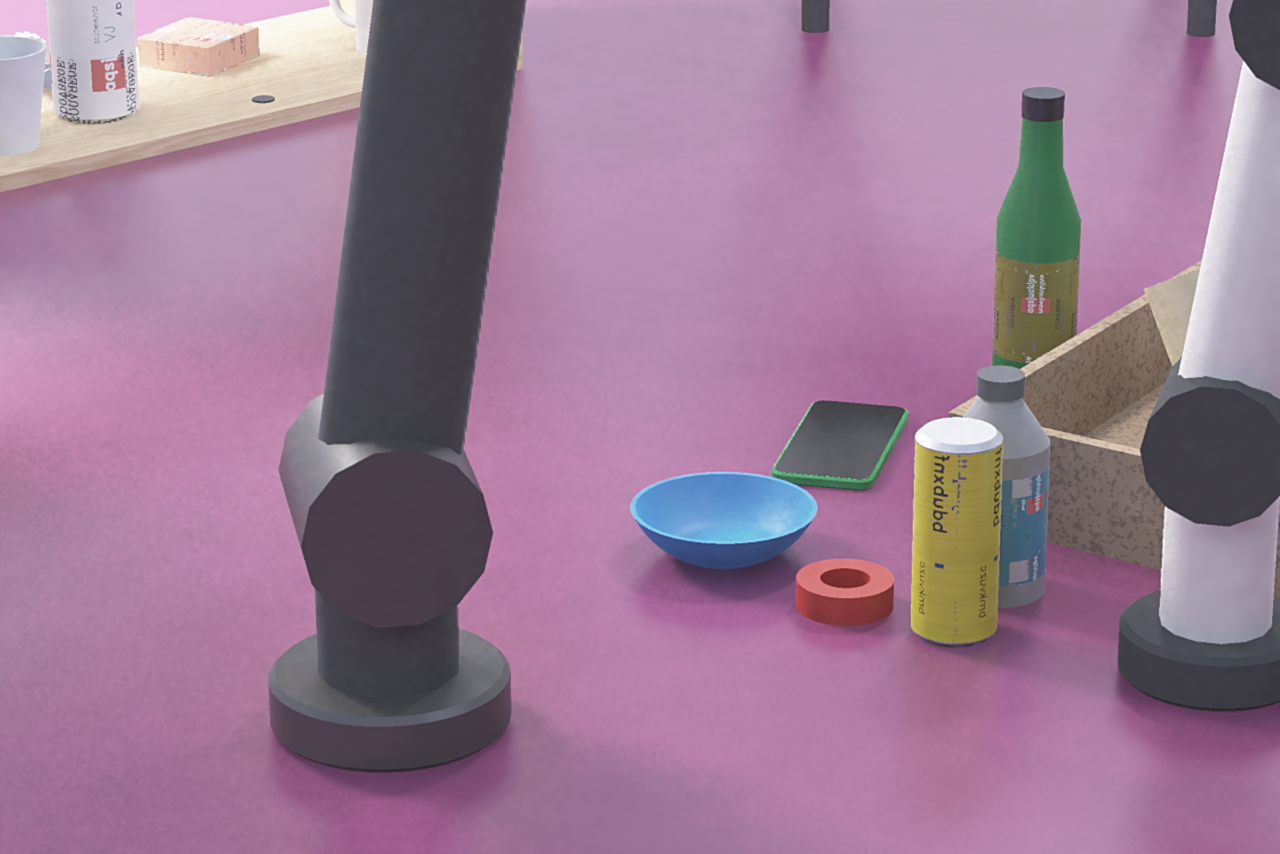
Query: How far does the camera sit from the phone seen at x=841, y=445? Report lengths in m. Roughly is fine. Leave out the unit.
Result: 2.5
Query: How much distance separates the camera from the surface at x=1053, y=460? Report lengths in m. Roughly is fine. Leave out the unit.
Result: 2.3
Query: Which of these is closer to the viewer: the surface at x=1229, y=487 or the bottle seen at x=1036, y=241?
Result: surface at x=1229, y=487
Query: Taking depth into account, what's the distance between the bottle seen at x=1036, y=241 and the phone seen at x=841, y=445? Report lengths in m. Roughly is fine. Leave out the unit.
Result: 0.2
Query: Could you estimate how far the can seen at x=956, y=532 is from the camera? Report lengths in m. Roughly is fine. Leave out the unit.
Result: 2.2
Query: Tell me whether the surface at x=960, y=487 is closer to the camera than the surface at x=1097, y=424. Reply YES or NO.
Result: YES
Query: i need the depth for the surface at x=442, y=330
Report lengths in m. Roughly is fine. Leave out the unit.
Result: 2.0
